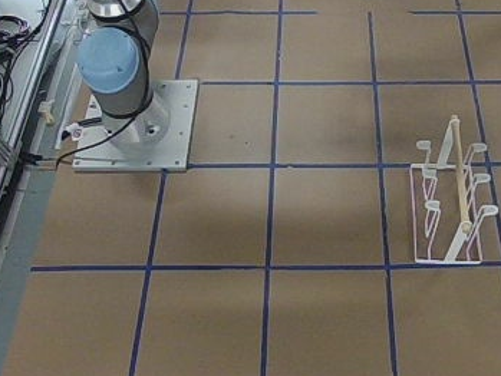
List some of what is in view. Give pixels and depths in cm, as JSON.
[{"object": "white wire cup rack", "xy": [448, 214], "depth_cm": 111.5}]
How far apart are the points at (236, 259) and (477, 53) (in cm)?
79.6
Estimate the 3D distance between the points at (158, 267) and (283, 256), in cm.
25.1
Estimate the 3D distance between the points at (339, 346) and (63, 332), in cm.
52.1
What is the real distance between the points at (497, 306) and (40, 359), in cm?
86.2
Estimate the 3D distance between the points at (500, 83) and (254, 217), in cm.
68.4
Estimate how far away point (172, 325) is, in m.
1.01
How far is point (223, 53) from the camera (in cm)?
134.6
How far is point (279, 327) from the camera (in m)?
1.00
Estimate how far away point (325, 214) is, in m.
1.12
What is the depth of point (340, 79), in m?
1.31
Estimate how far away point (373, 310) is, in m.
1.02
